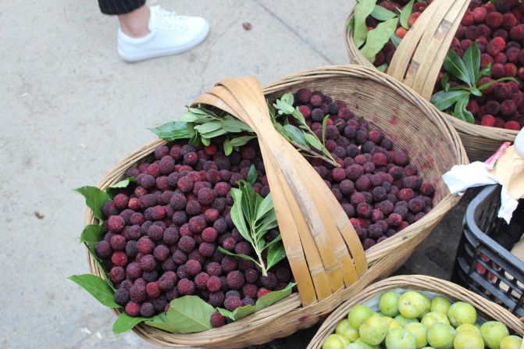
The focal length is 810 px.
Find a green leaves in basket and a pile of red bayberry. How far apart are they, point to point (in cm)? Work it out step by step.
Green leaves in basket: at (255, 223), depth ~ 122.4 cm
Pile of red bayberry: at (203, 201), depth ~ 125.3 cm
Difference across the image ~ 8.7 cm
Depth difference = 125.3 - 122.4 = 2.9 cm
Straight-line distance = sqrt(difference across the image**2 + depth difference**2) = sqrt(8.7**2 + 2.9**2) = 9.2 cm
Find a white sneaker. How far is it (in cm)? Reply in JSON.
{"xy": [163, 36], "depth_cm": 198.3}
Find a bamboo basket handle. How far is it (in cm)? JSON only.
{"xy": [297, 198], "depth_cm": 113.0}
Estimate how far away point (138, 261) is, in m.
1.24
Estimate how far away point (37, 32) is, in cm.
209.1
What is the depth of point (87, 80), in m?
1.97
